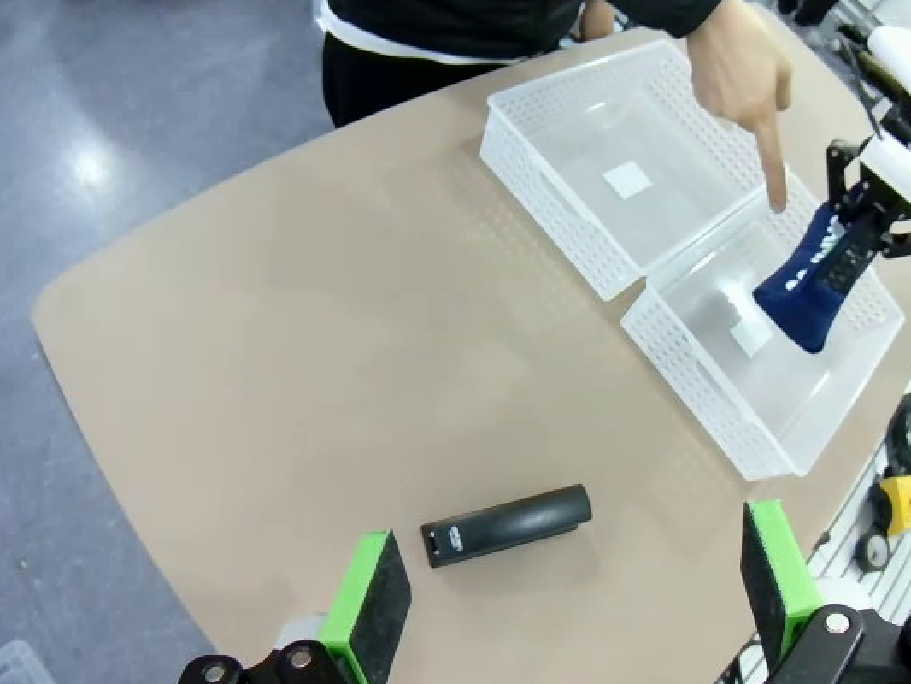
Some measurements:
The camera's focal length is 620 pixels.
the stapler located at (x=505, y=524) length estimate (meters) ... 0.120
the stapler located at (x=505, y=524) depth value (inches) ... 16.4
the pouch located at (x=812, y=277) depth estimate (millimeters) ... 448
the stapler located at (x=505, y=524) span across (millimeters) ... 31
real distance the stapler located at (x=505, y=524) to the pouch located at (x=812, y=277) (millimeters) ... 302
